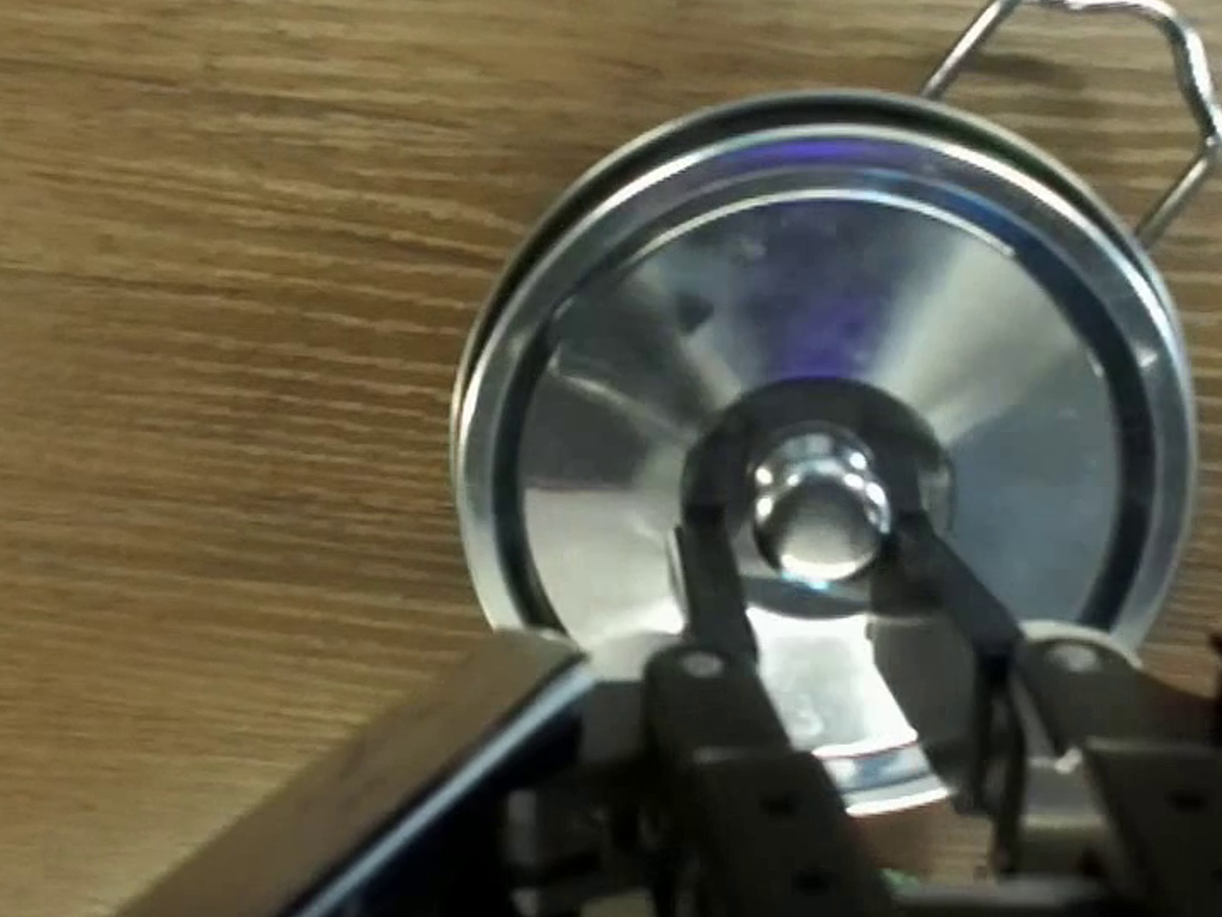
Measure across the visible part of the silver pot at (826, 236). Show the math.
Actual size ≈ 9.4 cm
Edge pixels: (479, 321), (1175, 314)
Size in the image = sqrt((1175 - 479)^2 + (321 - 314)^2) = 696 px
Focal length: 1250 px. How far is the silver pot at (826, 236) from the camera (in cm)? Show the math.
Depth = focal length * actual size / size in the image = 1250 * 9.4 / 696 = 16.9 cm
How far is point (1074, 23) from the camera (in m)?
0.19
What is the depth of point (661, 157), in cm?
16.3
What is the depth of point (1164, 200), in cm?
19.5
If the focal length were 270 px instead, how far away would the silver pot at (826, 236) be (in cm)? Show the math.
Depth = focal length * actual size / size in the image = 270 * 9.4 / 696 = 3.6 cm
